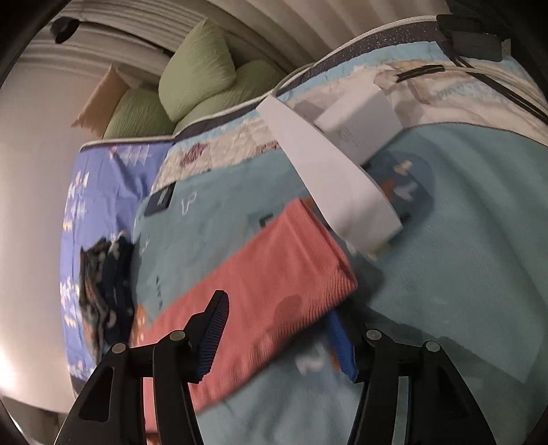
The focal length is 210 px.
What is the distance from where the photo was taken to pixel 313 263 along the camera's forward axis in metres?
0.121

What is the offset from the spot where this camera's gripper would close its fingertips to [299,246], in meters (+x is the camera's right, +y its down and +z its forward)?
(0.014, -0.033, 0.002)

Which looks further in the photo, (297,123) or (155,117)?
(155,117)

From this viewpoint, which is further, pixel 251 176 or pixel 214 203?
pixel 214 203

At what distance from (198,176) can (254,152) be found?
0.430 ft

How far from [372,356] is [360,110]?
135 millimetres

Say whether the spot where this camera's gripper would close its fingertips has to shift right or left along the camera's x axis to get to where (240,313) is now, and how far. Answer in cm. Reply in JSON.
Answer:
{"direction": "left", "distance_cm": 2.6}

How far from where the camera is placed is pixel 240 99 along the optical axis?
549mm

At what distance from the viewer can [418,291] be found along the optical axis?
0.085 meters

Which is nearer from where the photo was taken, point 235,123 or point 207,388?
point 207,388

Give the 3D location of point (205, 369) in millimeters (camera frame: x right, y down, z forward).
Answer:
(-28, 52, 71)

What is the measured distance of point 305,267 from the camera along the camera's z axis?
0.407ft

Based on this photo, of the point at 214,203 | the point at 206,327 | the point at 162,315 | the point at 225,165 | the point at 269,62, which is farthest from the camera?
the point at 269,62

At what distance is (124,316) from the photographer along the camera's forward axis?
0.920ft

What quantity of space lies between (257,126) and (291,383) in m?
0.314

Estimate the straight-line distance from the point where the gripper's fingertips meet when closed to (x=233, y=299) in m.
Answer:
0.040

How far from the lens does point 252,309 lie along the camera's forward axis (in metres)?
0.138

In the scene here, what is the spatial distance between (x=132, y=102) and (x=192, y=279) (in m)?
1.181

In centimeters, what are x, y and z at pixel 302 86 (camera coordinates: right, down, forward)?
(4.0, -22.6, 24.6)

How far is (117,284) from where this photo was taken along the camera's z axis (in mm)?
329

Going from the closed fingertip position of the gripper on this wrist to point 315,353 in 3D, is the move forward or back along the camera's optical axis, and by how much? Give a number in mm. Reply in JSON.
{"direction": "back", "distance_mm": 32}

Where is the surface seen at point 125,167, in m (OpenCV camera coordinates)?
(-0.667, -0.323, 0.719)

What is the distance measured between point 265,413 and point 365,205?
12.2 centimetres

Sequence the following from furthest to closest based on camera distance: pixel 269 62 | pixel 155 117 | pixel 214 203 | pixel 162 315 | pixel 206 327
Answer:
1. pixel 155 117
2. pixel 269 62
3. pixel 214 203
4. pixel 162 315
5. pixel 206 327

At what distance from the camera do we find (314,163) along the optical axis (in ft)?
0.350

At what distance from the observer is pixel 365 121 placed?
11.3 centimetres

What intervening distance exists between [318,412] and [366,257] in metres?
0.089
